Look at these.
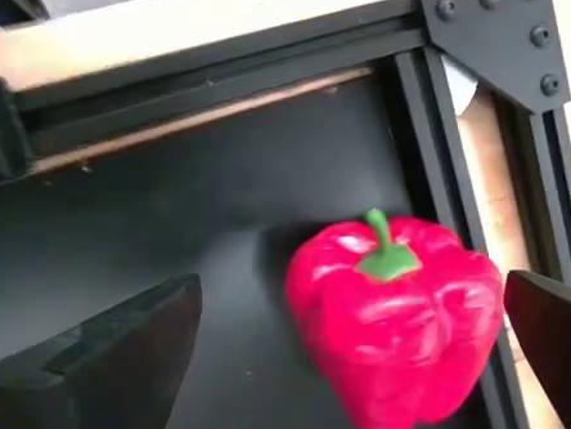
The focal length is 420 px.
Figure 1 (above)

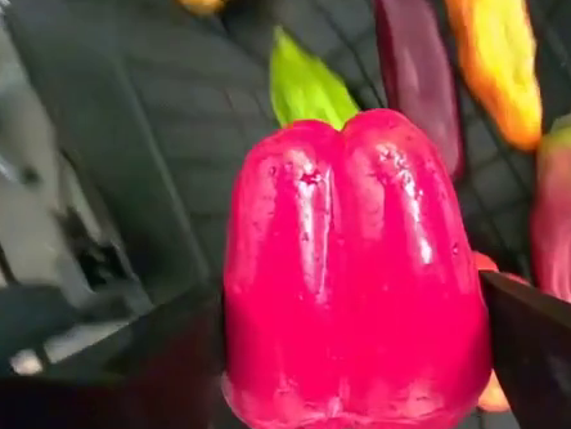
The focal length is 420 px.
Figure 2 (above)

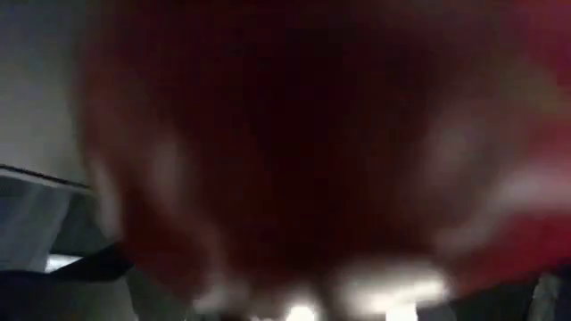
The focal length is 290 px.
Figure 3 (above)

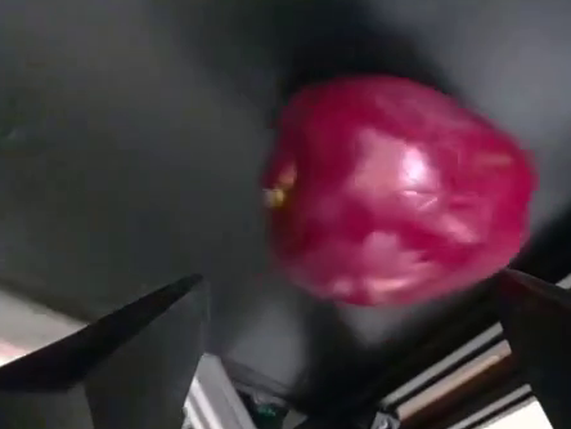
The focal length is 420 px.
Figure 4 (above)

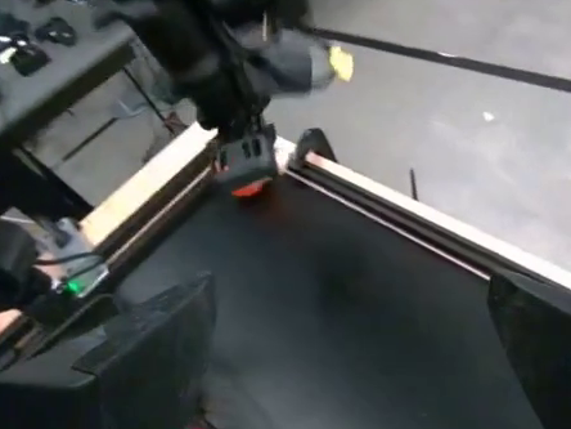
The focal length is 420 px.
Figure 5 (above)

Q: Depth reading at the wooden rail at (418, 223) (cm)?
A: 48.7 cm, roughly.
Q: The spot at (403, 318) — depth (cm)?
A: Approximately 43.8 cm.
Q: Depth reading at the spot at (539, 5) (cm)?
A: Somewhere near 203.4 cm.
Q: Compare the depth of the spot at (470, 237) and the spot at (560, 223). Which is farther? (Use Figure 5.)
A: The spot at (560, 223) is further away.
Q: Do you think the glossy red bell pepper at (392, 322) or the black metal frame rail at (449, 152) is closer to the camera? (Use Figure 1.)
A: Looks like the glossy red bell pepper.
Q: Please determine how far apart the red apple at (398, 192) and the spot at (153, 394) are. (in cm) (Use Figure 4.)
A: Somewhere around 7.0 cm.
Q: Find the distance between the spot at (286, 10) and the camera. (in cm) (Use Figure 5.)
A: That's 32.0 cm.
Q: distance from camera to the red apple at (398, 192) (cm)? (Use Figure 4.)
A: About 10.4 cm.
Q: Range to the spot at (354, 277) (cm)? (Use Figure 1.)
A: The depth is 13.6 cm.
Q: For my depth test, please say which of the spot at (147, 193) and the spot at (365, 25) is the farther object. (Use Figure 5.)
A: That would be the spot at (365, 25).
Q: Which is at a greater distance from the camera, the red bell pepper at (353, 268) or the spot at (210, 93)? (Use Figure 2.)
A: The spot at (210, 93).
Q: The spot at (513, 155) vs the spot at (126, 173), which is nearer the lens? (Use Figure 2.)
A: The spot at (513, 155), I think.
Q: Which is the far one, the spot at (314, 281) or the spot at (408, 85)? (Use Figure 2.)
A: The spot at (408, 85) is the more distant one.
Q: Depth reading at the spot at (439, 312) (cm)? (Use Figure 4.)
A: Its depth is about 20.9 cm.
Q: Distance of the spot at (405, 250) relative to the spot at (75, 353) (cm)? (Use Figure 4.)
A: Roughly 7.6 cm.
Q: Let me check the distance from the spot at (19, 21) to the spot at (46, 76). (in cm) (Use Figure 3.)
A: Around 1.9 cm.
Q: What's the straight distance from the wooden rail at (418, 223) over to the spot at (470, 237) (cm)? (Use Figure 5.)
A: I'd say 6.4 cm.
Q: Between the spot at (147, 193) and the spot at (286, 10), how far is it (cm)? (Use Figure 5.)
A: Approximately 50.1 cm.
